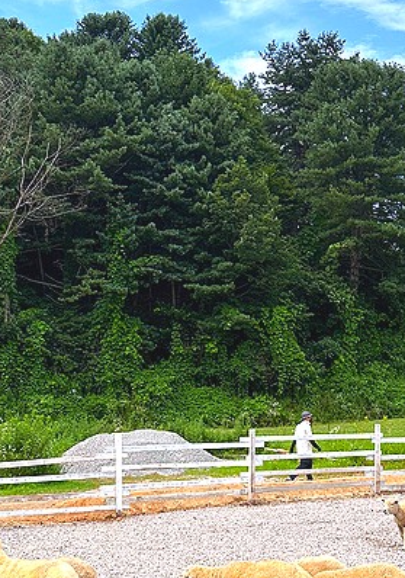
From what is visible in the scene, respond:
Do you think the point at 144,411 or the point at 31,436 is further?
the point at 144,411

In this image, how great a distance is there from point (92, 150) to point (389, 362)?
13.9 m

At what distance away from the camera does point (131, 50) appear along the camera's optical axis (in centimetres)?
3304

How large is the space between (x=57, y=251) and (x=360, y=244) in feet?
38.6

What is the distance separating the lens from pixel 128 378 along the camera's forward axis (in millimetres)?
24915

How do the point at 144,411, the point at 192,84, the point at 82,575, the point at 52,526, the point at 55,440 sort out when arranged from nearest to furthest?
the point at 82,575, the point at 52,526, the point at 55,440, the point at 144,411, the point at 192,84

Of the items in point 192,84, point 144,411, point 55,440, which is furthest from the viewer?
point 192,84

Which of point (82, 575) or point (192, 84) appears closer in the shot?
point (82, 575)

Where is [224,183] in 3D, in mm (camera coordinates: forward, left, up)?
(26327, -752, 3669)

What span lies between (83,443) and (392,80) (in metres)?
21.3

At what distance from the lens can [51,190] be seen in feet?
82.4

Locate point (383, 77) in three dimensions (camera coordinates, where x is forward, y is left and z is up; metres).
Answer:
(31.44, -7.54, 8.80)

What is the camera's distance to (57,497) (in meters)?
13.0

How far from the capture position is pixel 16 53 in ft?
98.5

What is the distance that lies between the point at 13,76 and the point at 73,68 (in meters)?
2.67

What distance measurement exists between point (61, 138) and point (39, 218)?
12.4 ft

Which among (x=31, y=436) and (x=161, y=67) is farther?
(x=161, y=67)

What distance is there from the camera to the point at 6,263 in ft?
80.4

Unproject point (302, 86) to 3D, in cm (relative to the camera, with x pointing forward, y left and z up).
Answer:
(3980, -530, 1072)

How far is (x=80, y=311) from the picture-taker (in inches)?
1044

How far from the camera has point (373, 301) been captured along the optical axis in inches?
1242

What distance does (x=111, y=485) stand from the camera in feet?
43.8

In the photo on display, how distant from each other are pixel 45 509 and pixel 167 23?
2635 cm
